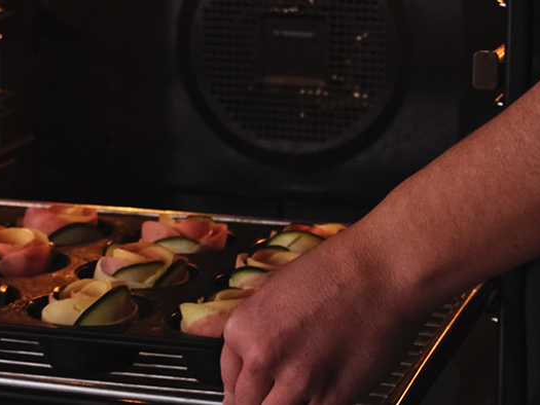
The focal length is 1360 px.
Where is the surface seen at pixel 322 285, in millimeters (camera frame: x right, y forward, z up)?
(36, 934, -57)

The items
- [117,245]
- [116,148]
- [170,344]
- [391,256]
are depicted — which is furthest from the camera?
[116,148]

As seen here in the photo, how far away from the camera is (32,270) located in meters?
1.41

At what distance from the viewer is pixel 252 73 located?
5.43ft

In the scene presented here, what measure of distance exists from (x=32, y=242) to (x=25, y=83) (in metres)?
0.41

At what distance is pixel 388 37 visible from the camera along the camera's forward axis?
5.21 feet

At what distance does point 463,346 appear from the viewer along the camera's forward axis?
1.46 metres

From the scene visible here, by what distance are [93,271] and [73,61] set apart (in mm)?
397

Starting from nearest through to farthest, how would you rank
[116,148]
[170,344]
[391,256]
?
[391,256] → [170,344] → [116,148]

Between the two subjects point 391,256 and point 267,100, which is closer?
point 391,256

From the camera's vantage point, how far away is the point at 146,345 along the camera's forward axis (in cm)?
113

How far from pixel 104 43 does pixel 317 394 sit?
858mm

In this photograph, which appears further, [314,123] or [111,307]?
[314,123]

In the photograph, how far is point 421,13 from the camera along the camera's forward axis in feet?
5.13

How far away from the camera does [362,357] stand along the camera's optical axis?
0.96 m

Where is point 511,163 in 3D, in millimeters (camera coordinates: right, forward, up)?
(149, 849, 24)

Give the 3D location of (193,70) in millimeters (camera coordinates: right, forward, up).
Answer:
(-94, 1682, 164)

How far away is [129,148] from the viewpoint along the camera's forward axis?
1.74m

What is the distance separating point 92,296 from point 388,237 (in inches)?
17.3

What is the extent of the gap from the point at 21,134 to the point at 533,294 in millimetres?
821

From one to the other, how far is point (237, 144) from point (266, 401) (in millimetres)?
747

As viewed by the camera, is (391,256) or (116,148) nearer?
(391,256)

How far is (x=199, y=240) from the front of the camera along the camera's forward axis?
4.89 ft
